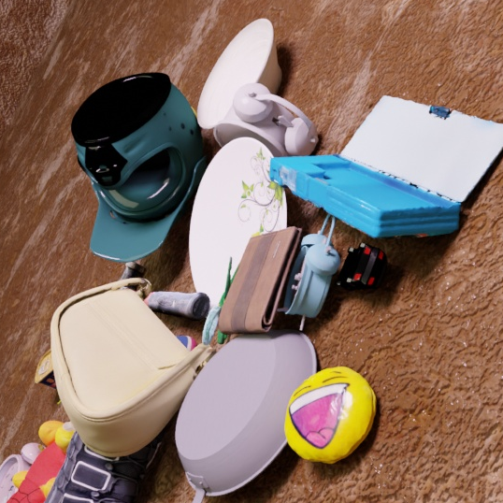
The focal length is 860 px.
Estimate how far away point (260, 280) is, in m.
0.922
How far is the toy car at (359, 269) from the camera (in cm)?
84.4
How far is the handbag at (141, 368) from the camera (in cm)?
103.8
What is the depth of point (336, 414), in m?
0.770
